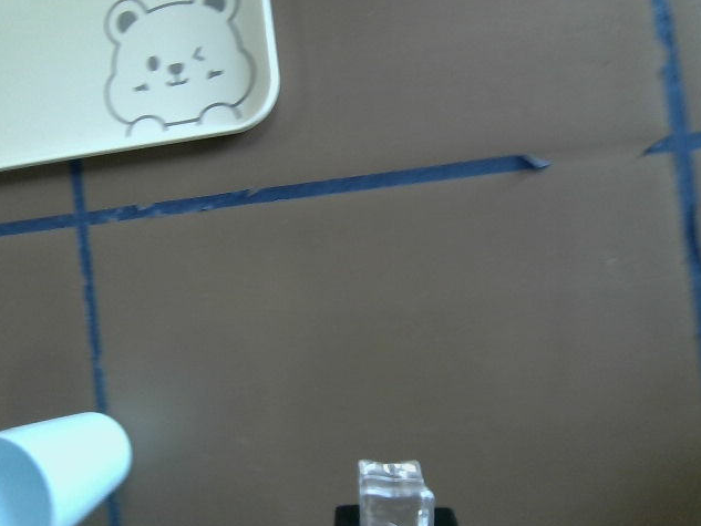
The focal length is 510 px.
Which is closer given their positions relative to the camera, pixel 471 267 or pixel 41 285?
pixel 471 267

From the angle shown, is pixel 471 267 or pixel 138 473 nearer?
pixel 471 267

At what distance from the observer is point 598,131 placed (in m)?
0.30

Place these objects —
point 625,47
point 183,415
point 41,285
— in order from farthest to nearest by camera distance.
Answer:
point 41,285, point 183,415, point 625,47

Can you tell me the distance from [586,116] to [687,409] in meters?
0.18

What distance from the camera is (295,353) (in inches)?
13.33

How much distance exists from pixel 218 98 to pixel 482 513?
31.8 centimetres

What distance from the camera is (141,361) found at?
36.1 centimetres

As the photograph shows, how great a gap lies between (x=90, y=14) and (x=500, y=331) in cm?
36.0

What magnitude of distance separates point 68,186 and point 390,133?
9.34 inches

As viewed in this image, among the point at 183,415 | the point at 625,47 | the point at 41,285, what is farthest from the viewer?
the point at 41,285

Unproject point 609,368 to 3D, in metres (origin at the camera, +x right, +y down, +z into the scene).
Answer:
(0.152, 0.062, 0.300)

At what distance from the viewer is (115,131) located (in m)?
0.36

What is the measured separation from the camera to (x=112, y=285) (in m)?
0.37

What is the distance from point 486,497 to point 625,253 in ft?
0.56

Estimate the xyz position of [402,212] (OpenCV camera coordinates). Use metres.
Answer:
(0.033, -0.032, 0.324)

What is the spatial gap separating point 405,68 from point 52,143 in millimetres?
259

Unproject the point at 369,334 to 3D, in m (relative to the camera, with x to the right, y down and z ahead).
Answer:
(0.012, 0.046, 0.329)

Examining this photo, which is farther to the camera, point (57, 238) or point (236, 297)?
point (57, 238)

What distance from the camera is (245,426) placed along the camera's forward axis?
346 mm

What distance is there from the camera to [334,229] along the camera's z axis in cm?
33.3

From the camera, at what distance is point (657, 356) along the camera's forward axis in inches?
11.63

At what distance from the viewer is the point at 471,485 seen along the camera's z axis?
1.038 ft
